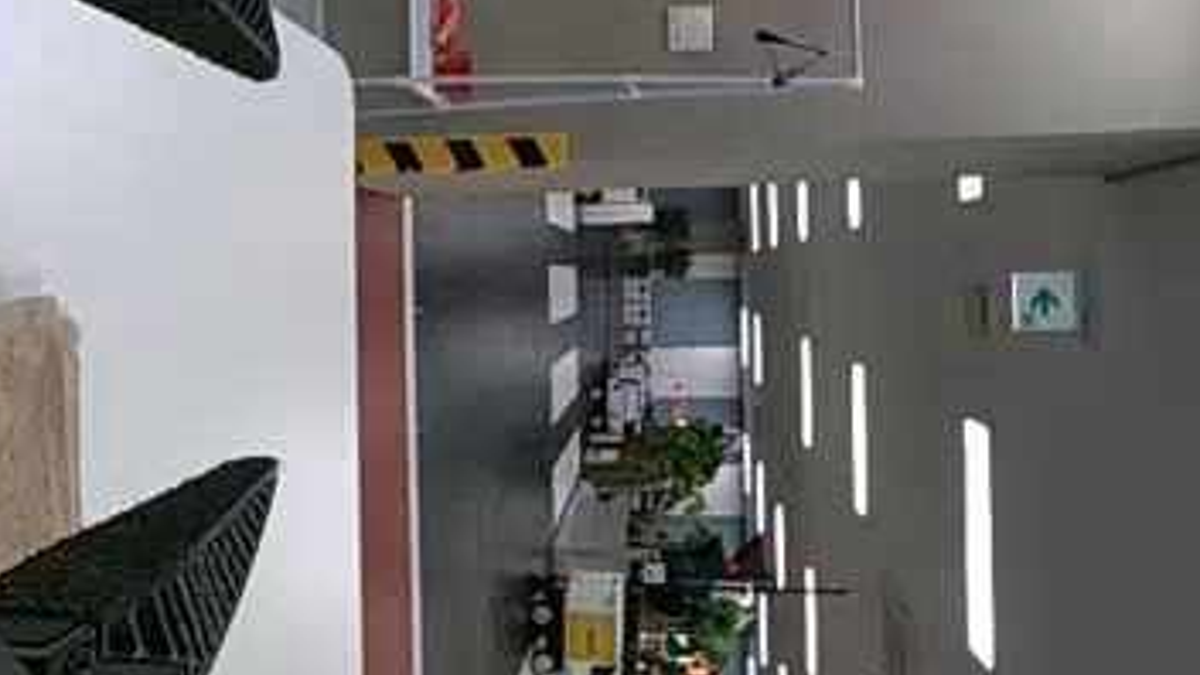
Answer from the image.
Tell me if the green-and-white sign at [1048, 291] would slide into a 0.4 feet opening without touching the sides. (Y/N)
N
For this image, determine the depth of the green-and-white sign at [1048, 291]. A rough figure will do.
Approximately 9 feet
